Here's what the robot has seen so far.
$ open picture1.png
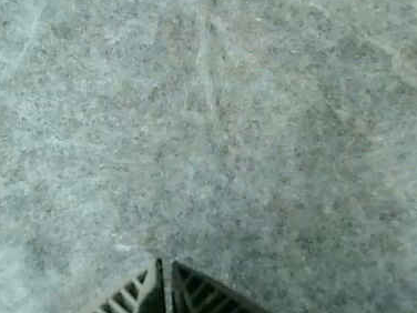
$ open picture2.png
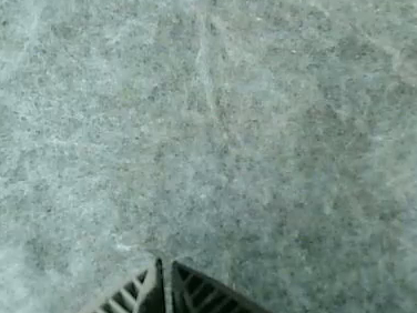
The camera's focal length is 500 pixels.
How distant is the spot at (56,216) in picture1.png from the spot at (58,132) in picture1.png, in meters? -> 0.028
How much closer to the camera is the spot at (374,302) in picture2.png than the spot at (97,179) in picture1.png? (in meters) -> 0.024
